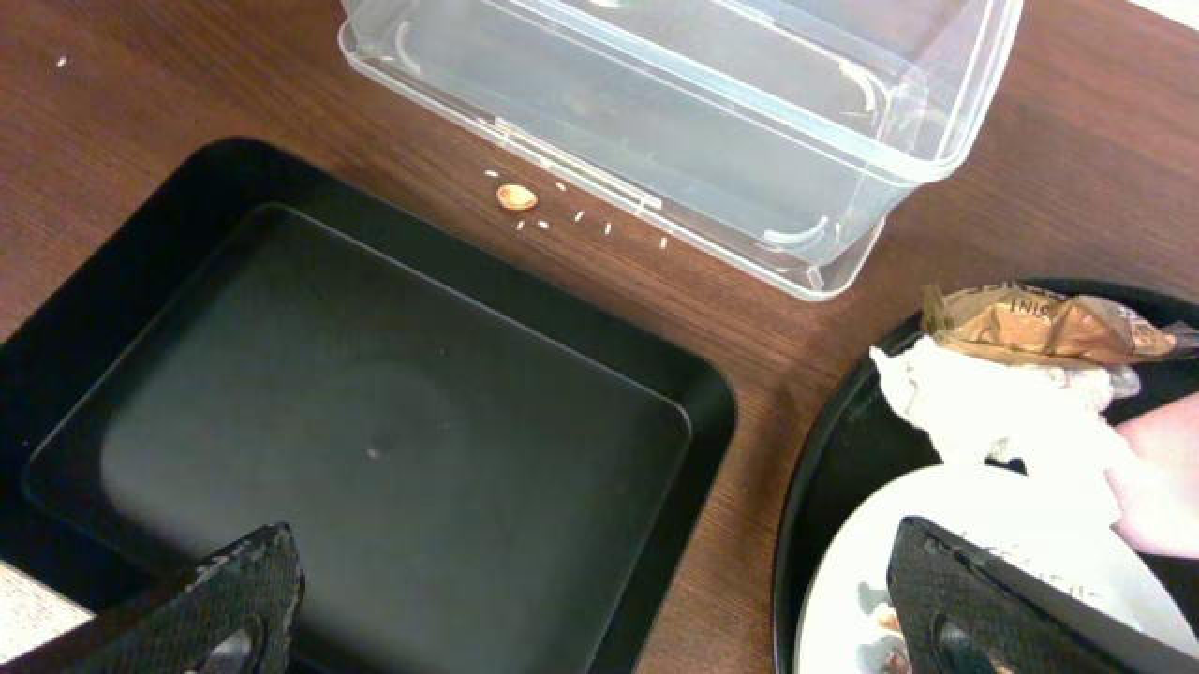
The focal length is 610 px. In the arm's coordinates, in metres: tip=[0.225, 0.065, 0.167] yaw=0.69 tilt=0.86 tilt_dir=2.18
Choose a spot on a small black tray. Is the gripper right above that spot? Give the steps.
Small black tray: pixel (289, 364)
Going straight down, the gripper lands at: (558, 579)
Offset right in the image ≈ -0.128 m
Offset up in the image ≈ 0.091 m
Image right, in the arm's axes = (cos(yaw), sin(yaw)) = (cos(0.69), sin(0.69)) = (0.771, 0.637)
Image up, in the arm's axes = (-sin(yaw), cos(yaw)) = (-0.637, 0.771)
Move = offset right · image right + offset up · image up = -0.128 · (0.771, 0.637) + 0.091 · (-0.637, 0.771) = (-0.157, -0.011) m
Goal = tip + move = (0.225, 0.065) + (-0.157, -0.011) = (0.068, 0.054) m
Distance to move = √((-0.157)² + (-0.011)²) = 0.157 m
Lined up (within 0.02 m)? 0.157 ≥ 0.02, so no
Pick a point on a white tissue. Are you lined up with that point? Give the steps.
White tissue: pixel (1005, 412)
Going straight down, the gripper lands at: (558, 579)
Offset right in the image ≈ 0.199 m
Offset up in the image ≈ 0.071 m
Image right, in the arm's axes = (cos(yaw), sin(yaw)) = (cos(0.69), sin(0.69)) = (0.771, 0.637)
Image up, in the arm's axes = (-sin(yaw), cos(yaw)) = (-0.637, 0.771)
Move = offset right · image right + offset up · image up = 0.199 · (0.771, 0.637) + 0.071 · (-0.637, 0.771) = (0.108, 0.182) m
Goal = tip + move = (0.225, 0.065) + (0.108, 0.182) = (0.333, 0.247) m
Distance to move = √(0.108² + 0.182²) = 0.212 m
Lined up (within 0.02 m)? 0.212 ≥ 0.02, so no
